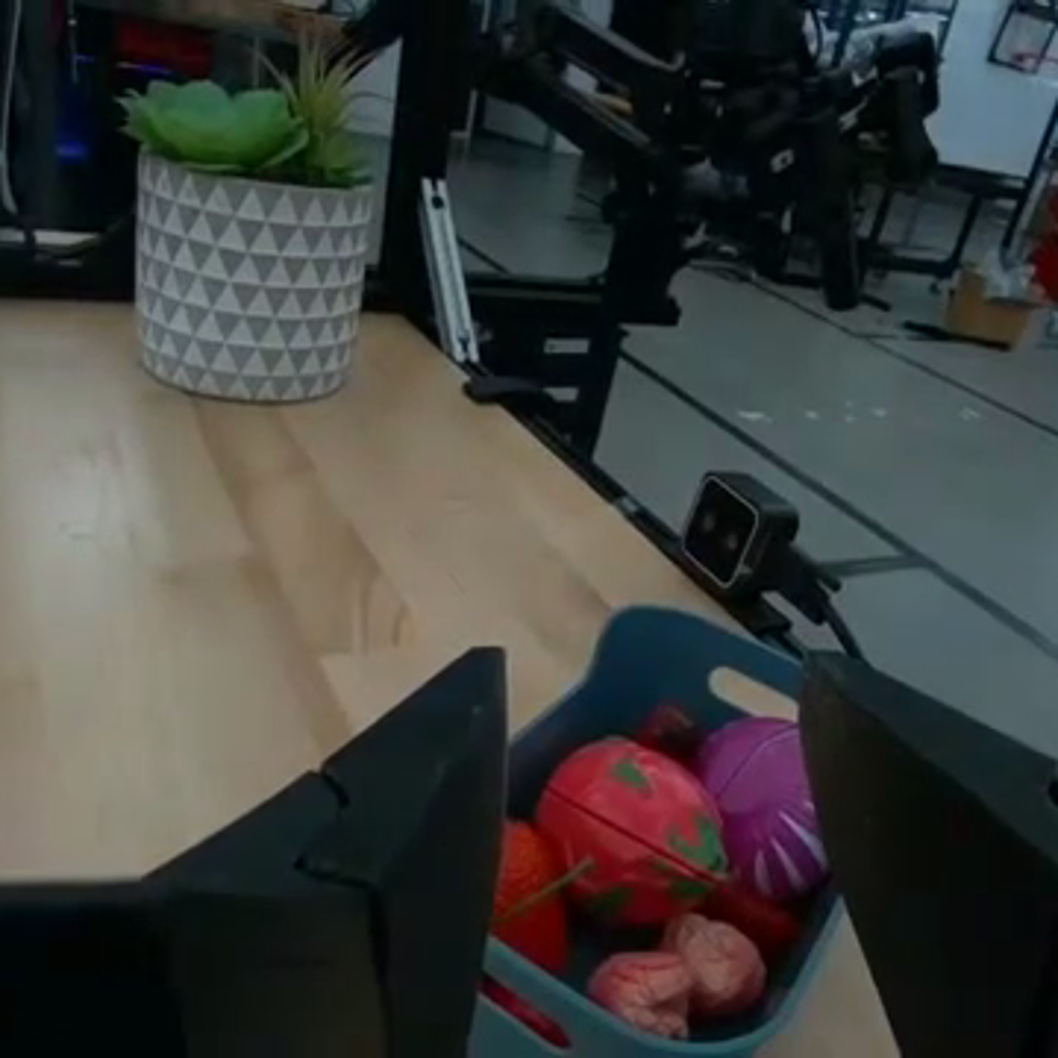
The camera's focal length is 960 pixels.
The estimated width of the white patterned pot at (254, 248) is 13 cm.
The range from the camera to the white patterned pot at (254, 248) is 51 cm.
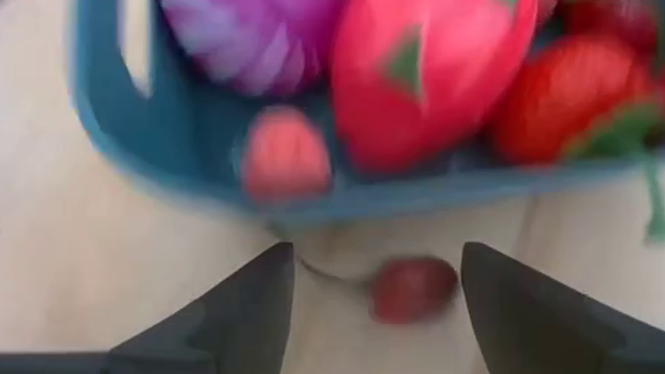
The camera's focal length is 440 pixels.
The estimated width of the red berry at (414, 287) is 2 cm.
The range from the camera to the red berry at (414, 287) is 11 cm.
